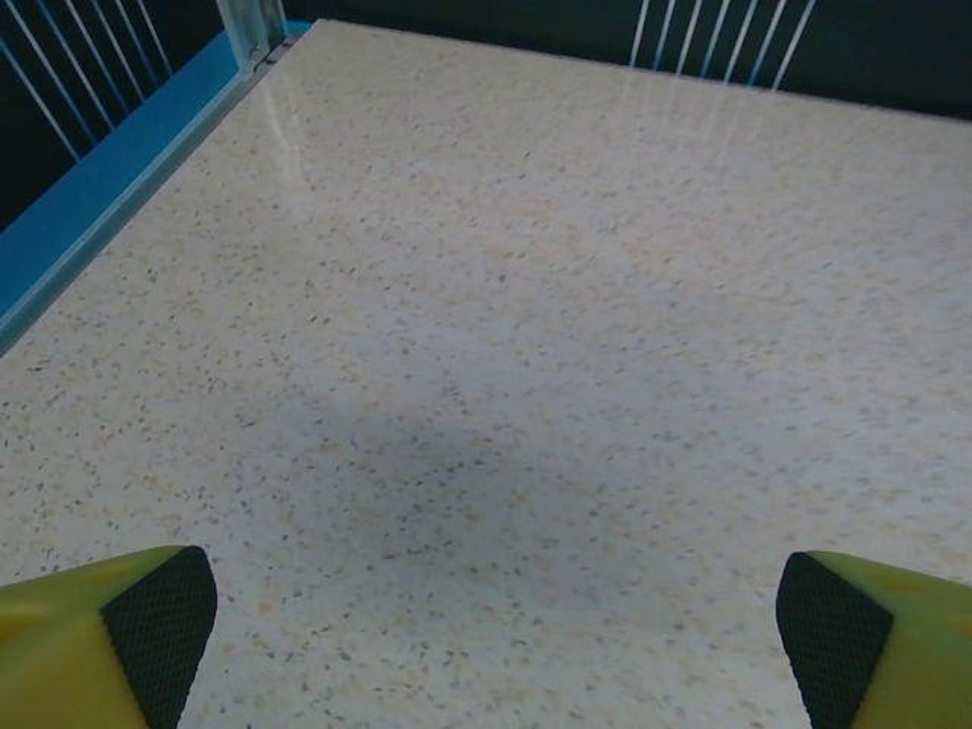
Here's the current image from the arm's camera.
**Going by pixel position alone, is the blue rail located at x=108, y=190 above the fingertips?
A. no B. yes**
B.

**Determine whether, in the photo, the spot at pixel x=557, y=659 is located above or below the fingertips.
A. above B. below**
B.

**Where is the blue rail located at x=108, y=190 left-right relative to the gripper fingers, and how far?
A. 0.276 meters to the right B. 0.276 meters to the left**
B.

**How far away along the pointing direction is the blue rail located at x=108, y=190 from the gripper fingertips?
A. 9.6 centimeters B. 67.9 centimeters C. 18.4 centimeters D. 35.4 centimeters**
D.

